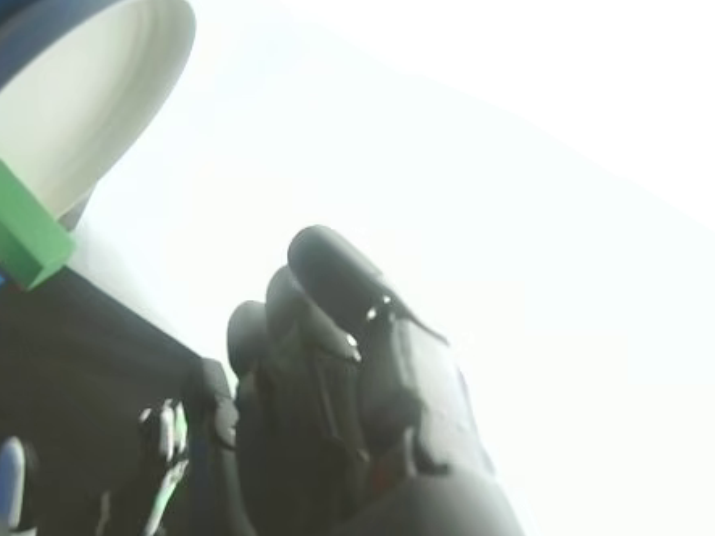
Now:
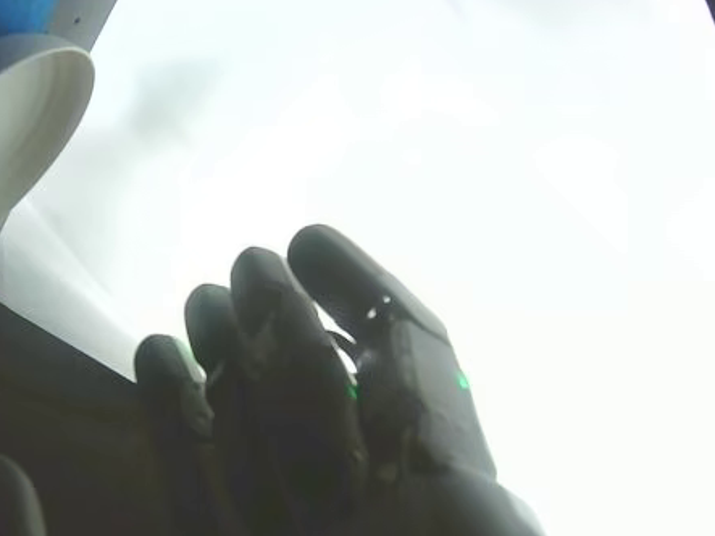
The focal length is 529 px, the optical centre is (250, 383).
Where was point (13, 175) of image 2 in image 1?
[101, 140]
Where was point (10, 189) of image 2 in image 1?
[97, 156]
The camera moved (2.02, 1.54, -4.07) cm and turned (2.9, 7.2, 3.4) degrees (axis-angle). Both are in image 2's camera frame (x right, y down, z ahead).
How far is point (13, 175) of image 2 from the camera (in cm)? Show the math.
Same point in image 1: (101, 140)
Lens distortion: small
Without the rotation = (101, 140) rotated by (-2.9, -7.2, -3.4) degrees = (16, 173)
Parallax in x = 16 − 13 = 3 px, too small to triangulate
Estimated depth ≈ 36.9 cm
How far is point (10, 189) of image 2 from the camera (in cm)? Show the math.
Same point in image 1: (97, 156)
Lens distortion: small
Without the rotation = (97, 156) rotated by (-2.9, -7.2, -3.4) degrees = (13, 189)
Parallax in x = 13 − 10 = 3 px, too small to triangulate
Estimated depth ≈ 37.7 cm
